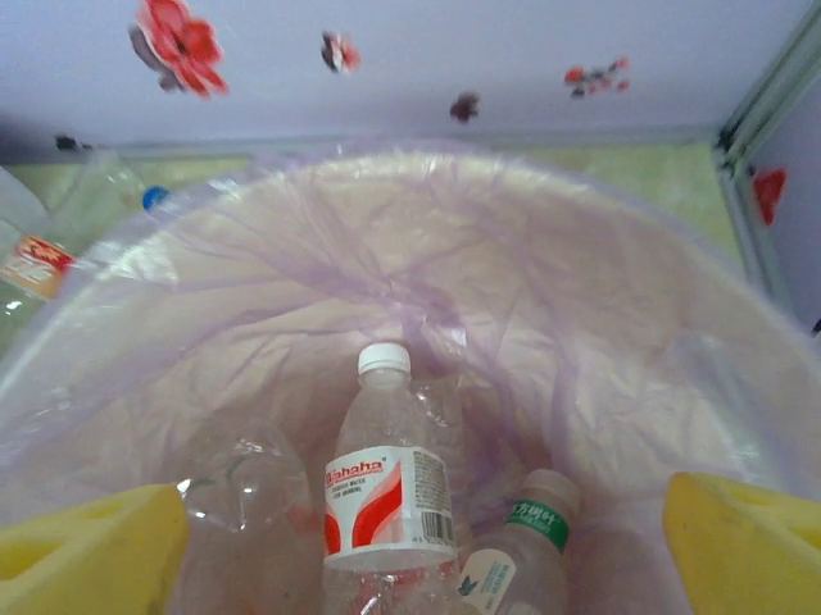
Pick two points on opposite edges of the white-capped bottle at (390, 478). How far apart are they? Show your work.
Actual size ≈ 6.3 cm
Edge pixels: (326, 478), (445, 478)
Size in the image = 445 - 326 = 119 px
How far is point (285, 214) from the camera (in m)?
0.19
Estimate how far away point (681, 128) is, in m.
0.56
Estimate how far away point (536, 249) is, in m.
0.20
